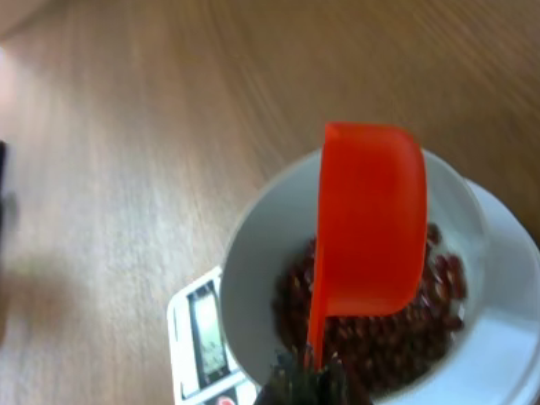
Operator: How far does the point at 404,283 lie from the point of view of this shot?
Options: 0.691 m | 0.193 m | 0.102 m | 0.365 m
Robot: 0.102 m
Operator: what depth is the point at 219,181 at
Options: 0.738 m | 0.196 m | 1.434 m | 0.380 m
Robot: 0.380 m
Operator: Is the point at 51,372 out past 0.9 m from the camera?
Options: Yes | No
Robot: No
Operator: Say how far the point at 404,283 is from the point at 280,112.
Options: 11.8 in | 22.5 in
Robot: 11.8 in
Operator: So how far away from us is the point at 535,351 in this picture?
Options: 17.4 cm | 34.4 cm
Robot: 17.4 cm
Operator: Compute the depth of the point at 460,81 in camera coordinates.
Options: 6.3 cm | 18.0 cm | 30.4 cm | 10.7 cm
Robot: 30.4 cm
